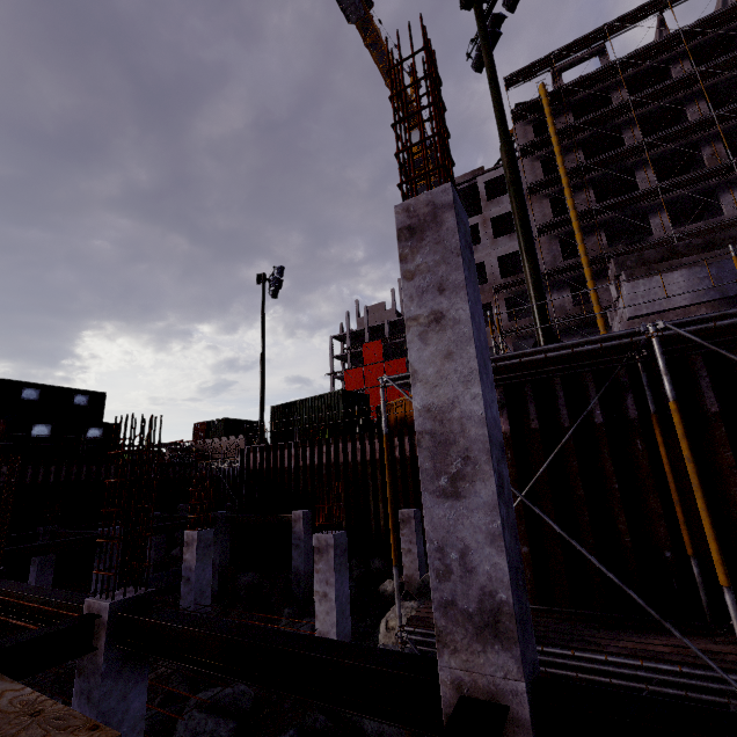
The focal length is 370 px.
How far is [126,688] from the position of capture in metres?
4.74

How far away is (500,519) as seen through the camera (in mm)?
2717

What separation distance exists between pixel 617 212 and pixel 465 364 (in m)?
33.8

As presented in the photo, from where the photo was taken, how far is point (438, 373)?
3.18m

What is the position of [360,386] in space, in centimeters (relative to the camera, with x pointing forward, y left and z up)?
(6297, 116, -303)

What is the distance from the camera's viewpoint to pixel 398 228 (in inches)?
146

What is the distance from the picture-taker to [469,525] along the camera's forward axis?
9.22 feet

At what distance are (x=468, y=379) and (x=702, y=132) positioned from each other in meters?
37.7

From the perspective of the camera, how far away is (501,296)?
31.8 meters

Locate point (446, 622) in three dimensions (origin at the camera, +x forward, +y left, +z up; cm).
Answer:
(275, -59, -189)

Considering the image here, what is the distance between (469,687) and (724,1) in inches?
1897

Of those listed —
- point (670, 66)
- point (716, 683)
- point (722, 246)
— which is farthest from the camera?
point (670, 66)

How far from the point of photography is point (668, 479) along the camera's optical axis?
5.61 meters

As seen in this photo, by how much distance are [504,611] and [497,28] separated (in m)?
15.6

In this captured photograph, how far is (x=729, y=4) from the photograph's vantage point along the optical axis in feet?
92.0

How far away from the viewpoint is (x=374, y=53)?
149 feet

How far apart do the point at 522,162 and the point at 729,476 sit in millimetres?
33256

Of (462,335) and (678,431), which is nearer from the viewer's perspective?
(462,335)

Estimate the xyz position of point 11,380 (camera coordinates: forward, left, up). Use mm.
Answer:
(23276, 22356, -754)

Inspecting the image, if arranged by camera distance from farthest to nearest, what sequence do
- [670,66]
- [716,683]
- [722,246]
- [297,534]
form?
1. [670,66]
2. [297,534]
3. [722,246]
4. [716,683]

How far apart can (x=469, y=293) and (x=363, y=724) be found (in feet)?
30.5

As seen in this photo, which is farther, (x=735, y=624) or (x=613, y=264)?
(x=613, y=264)
